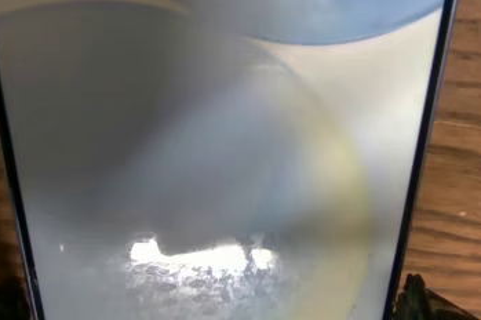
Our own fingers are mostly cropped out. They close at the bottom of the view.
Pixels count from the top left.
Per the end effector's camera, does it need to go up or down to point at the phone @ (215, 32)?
up
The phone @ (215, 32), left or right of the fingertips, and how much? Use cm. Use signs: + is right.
0.1
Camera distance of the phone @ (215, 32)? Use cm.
7.5
